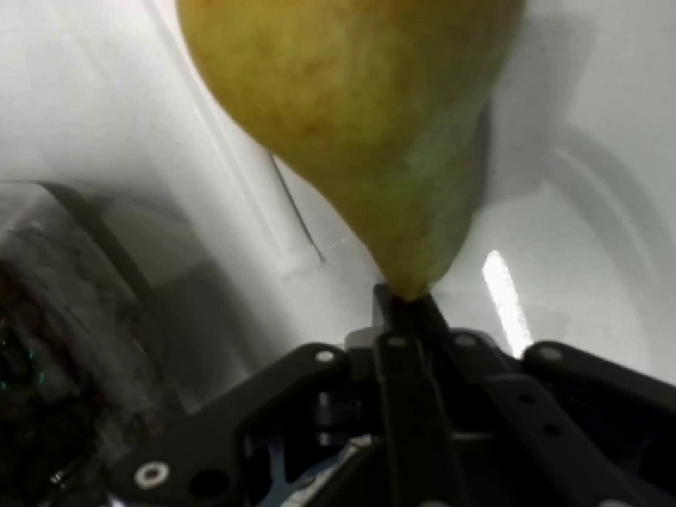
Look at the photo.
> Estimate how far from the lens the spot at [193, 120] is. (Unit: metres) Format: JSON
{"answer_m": 0.157}
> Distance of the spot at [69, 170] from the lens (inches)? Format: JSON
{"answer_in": 7.0}
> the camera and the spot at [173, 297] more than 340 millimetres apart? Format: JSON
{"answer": false}
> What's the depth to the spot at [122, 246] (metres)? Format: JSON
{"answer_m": 0.190}
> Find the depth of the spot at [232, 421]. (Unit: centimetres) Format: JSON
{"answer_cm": 9.6}
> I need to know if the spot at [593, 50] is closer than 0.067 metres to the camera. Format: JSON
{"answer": false}
